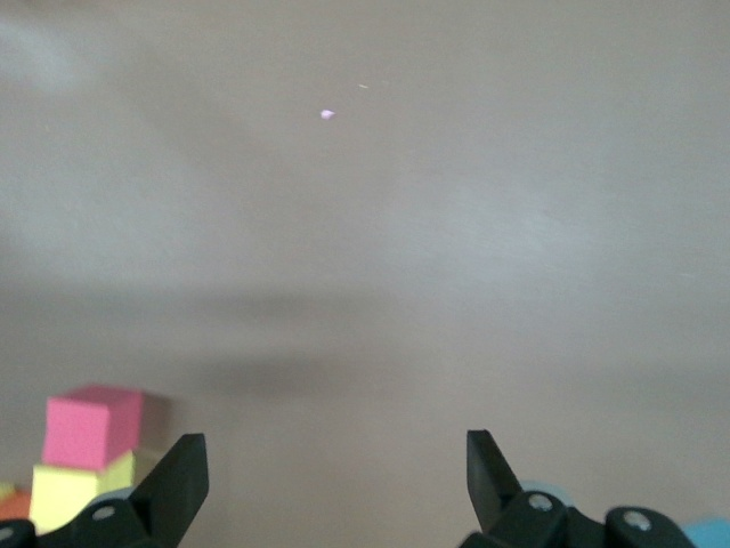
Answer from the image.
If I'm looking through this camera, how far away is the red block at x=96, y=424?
Roughly 0.402 metres.
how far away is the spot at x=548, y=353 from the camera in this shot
Roughly 0.443 metres.
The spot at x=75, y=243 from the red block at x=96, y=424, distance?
Roughly 0.187 metres.
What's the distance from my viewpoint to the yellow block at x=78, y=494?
Roughly 0.400 metres.
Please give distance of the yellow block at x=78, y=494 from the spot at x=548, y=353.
Roughly 0.465 metres.
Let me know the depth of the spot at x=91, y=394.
Roughly 0.437 metres.
